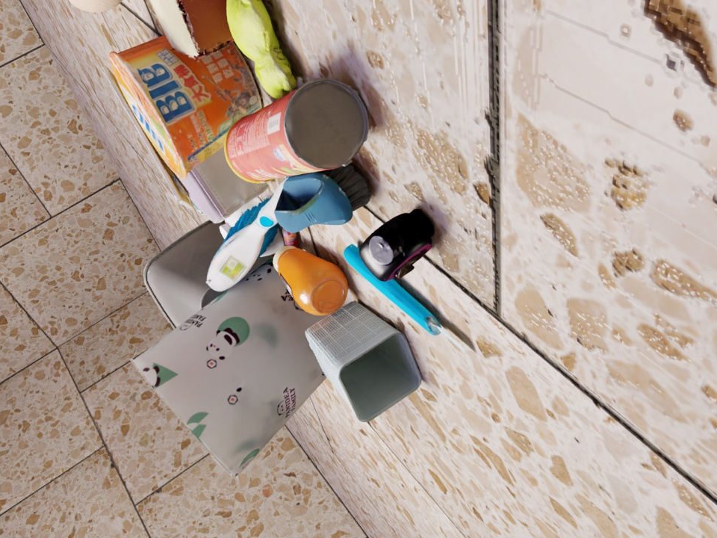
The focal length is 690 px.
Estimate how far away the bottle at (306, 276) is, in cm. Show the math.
Edge pixels: (272, 262), (347, 296)
Physical size across the line of sight ≈ 10.5 cm
Apparent size = √((347 − 272)² + (296 − 262)²) = 82 px
Distance = focal length × physical size ÷ apparent size = 690 × 10.5 ÷ 82 = 88.4 cm
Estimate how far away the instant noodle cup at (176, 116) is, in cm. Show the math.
Edge pixels: (113, 52), (185, 177)
Physical size across the line of sight ≈ 15.7 cm
Apparent size = √((185 − 113)² + (177 − 52)²) = 144 px
Distance = focal length × physical size ÷ apparent size = 690 × 15.7 ÷ 144 = 75.2 cm
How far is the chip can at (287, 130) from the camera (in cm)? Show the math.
Edge pixels: (232, 170), (365, 105)
Physical size across the line of sight ≈ 13.2 cm
Apparent size = √((365 − 232)² + (170 − 105)²) = 148 px
Distance = focal length × physical size ÷ apparent size = 690 × 13.2 ÷ 148 = 61.5 cm
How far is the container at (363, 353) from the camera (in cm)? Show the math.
Edge pixels: (335, 311), (398, 402)
Physical size across the line of sight ≈ 13.1 cm
Apparent size = √((398 − 335)² + (402 − 311)²) = 111 px
Distance = focal length × physical size ÷ apparent size = 690 × 13.1 ÷ 111 = 81.4 cm
